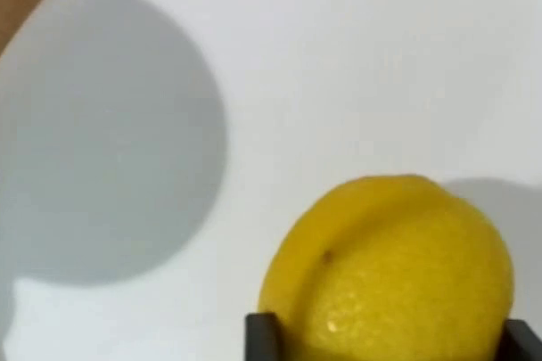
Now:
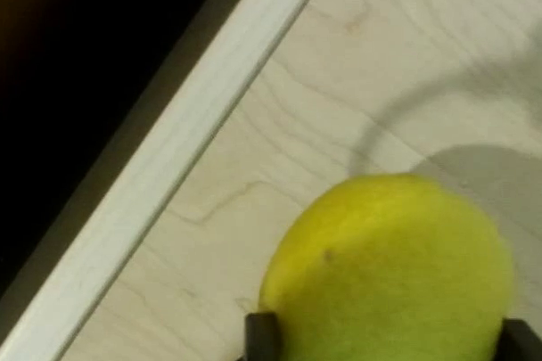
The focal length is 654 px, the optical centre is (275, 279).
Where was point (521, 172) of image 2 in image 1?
out of view
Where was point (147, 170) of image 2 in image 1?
out of view
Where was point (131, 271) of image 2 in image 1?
out of view
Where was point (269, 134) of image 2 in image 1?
out of view
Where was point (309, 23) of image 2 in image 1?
out of view
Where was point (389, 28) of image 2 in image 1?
out of view
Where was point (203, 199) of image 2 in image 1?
out of view
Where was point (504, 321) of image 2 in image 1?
on the gripper
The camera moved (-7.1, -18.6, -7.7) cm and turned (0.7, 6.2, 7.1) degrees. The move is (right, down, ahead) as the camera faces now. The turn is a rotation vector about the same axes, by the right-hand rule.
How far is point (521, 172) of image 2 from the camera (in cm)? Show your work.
Same point in image 1: out of view, so can't triangulate
Estimated depth ≈ 27.1 cm
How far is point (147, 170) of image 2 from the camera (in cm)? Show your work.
Same point in image 1: out of view, so can't triangulate
Estimated depth ≈ 22.5 cm
